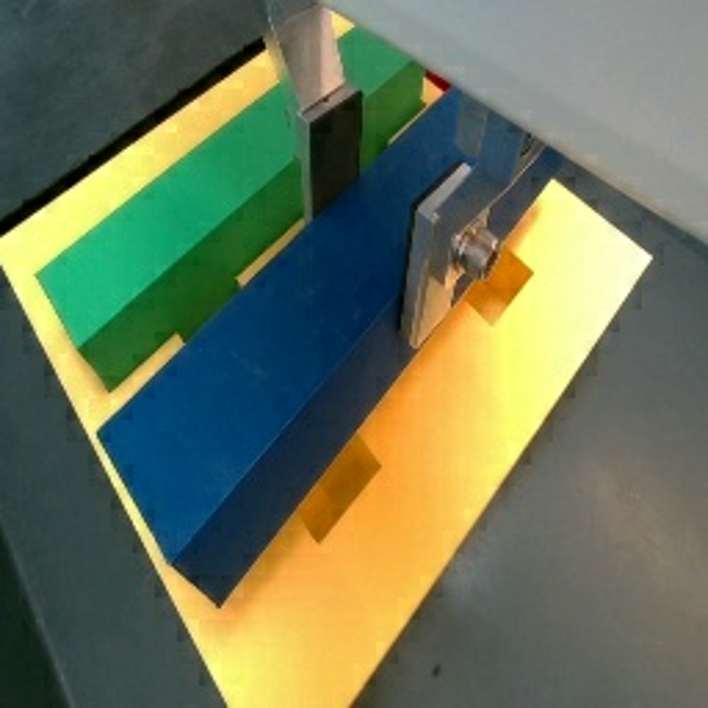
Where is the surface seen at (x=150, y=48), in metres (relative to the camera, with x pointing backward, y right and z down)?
(-0.316, -0.143, -0.171)

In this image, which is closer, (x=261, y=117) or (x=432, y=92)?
(x=261, y=117)

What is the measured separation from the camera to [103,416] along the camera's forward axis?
0.177 m

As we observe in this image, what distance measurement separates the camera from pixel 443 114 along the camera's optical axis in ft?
0.538

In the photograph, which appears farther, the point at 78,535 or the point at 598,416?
the point at 598,416

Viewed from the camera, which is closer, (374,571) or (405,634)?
(374,571)

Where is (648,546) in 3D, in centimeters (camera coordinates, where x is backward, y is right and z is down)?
(-20.6, 14.5, 6.8)

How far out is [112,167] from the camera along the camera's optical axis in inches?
9.23

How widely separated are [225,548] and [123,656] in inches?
4.85

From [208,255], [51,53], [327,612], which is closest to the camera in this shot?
[327,612]

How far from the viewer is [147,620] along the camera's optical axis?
19.6 cm

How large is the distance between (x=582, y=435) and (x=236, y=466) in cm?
19.5

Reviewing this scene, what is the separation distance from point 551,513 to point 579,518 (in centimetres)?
1.3

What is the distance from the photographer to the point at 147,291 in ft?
0.562

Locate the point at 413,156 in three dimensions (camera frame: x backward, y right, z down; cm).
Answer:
(-15.5, 2.4, -5.4)

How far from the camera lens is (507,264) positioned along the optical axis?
21.3 centimetres

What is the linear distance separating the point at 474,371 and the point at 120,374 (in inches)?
5.87

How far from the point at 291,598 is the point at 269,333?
7.4 centimetres

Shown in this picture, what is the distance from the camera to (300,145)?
0.430 feet

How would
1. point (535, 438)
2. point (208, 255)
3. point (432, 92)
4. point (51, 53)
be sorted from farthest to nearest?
point (51, 53), point (432, 92), point (535, 438), point (208, 255)

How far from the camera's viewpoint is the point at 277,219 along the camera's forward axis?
207 mm

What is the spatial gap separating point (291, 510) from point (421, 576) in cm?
5.4

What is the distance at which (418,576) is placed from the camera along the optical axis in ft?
0.502
